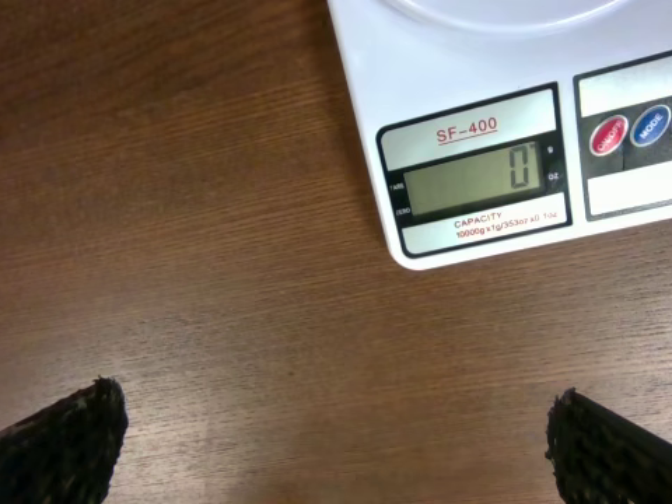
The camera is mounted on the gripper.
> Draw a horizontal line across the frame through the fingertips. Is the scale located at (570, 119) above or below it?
above
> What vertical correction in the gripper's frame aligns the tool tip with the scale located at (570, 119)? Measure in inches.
up: 1.7 inches
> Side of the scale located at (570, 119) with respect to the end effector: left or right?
right
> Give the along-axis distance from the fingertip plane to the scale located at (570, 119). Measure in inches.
4.0 inches
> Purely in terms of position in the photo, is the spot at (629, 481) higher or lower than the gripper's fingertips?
lower
